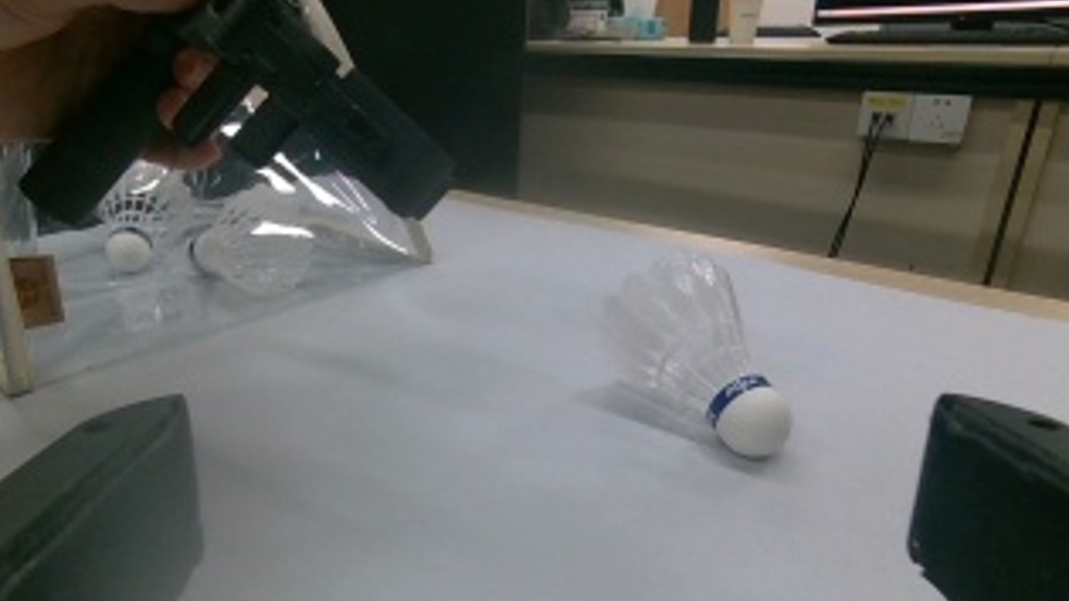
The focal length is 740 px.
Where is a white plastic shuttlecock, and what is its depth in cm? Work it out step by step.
Position in the image: (670, 314)
Endpoints: (643, 390), (745, 344)
Size in the image = √((745 − 643)² + (390 − 344)²) = 112 px
Physical size ≈ 4.2 cm
Depth = focal length × physical size ÷ size in the image = 740 × 4.2 ÷ 112 = 27.8 cm
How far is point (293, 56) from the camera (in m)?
0.19
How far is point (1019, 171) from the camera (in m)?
1.15
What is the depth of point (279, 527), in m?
0.23
